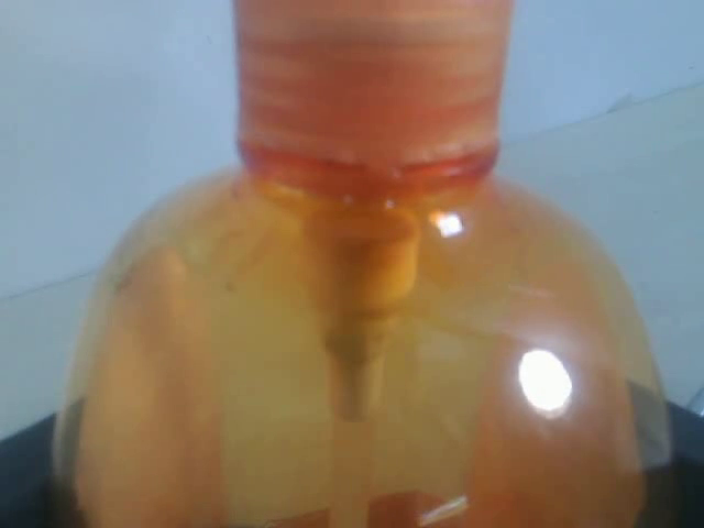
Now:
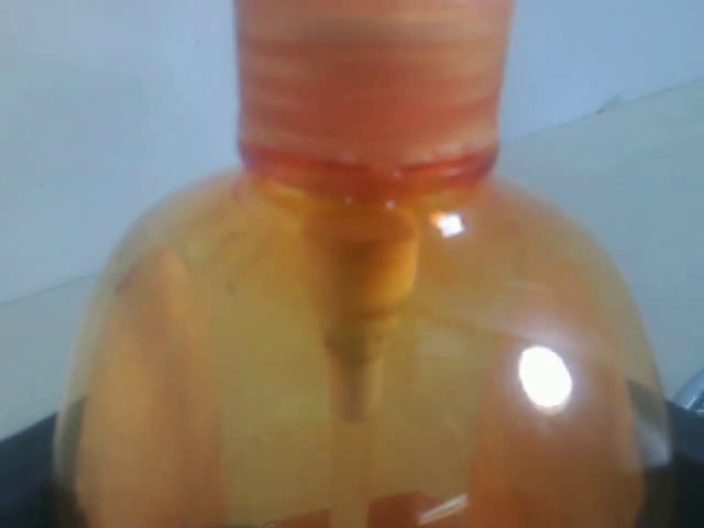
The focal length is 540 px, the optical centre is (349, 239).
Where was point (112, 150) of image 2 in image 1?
[121, 143]
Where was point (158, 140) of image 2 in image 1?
[167, 133]
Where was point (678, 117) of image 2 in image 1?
[690, 116]
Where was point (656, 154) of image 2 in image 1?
[667, 153]
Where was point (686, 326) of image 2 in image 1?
[696, 326]
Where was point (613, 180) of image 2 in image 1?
[623, 179]
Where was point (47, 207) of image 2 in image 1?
[56, 199]
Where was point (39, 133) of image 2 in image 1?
[48, 125]
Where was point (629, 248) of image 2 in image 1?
[639, 247]
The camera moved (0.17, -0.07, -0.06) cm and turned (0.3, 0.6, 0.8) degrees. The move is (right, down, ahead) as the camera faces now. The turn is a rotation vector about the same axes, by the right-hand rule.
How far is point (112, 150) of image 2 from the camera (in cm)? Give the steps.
Match in image 1: (121, 143)
Lens distortion: small
Corrected for the turn = (121, 143) rotated by (-0.3, -0.6, -0.8) degrees = (113, 149)
Shift in x = 113 - 112 = 1 px, too small to triangulate
Depth by eye ≈ 46.2 cm
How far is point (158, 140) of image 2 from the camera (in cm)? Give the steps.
Match in image 1: (167, 133)
Lens distortion: small
Corrected for the turn = (167, 133) rotated by (-0.3, -0.6, -0.8) degrees = (159, 138)
Shift in y = 138 - 140 = -2 px, too small to triangulate
Depth by eye ≈ 46.0 cm
